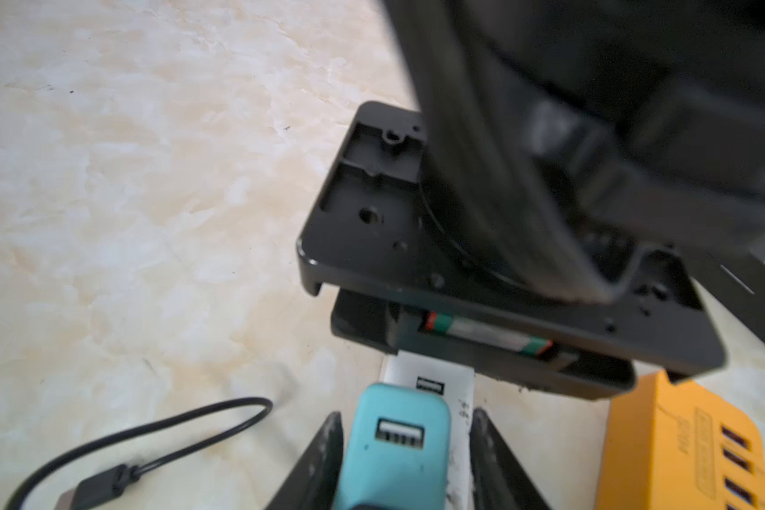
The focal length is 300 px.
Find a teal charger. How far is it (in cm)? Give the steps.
Location: (394, 469)
Edge pixels: (344, 460), (446, 479)
Size in the image = sqrt((446 - 344)^2 + (479 - 460)^2) = 104 px
Actual size: about 2.4 cm
Distance = focal length * actual size / size in the image = 300 * 2.4 / 104 = 6.9 cm
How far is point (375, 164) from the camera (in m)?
0.087
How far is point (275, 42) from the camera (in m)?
0.312
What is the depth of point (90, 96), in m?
0.224
